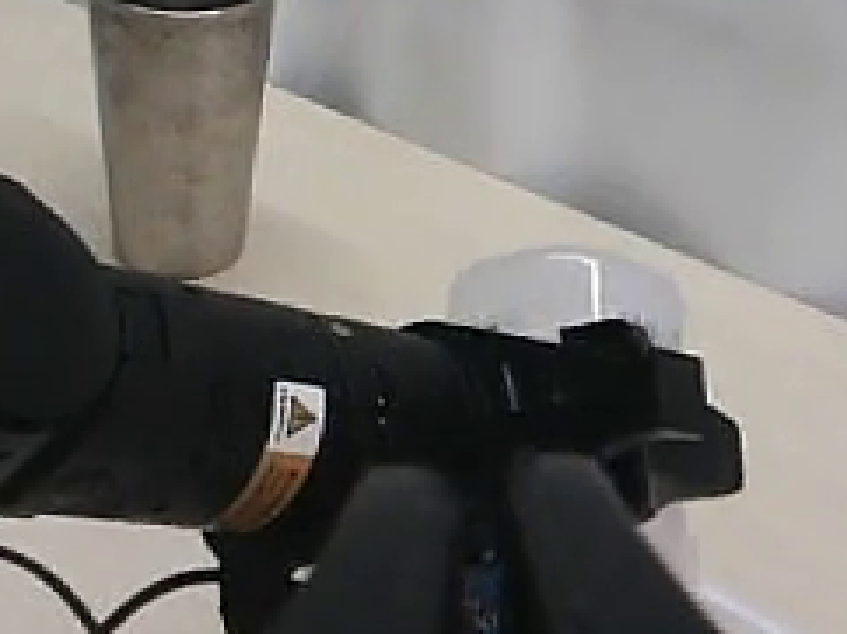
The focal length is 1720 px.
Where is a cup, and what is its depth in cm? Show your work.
Location: (173, 99)
Edges: (99, 105), (260, 105)
Size in pixels = 260 - 99 = 161 px
Real size ≈ 7.2 cm
Depth = focal length * real size / size in pixels = 1720 * 7.2 / 161 = 76.9 cm
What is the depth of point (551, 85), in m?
0.90
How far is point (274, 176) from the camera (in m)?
0.92
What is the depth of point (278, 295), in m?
0.82
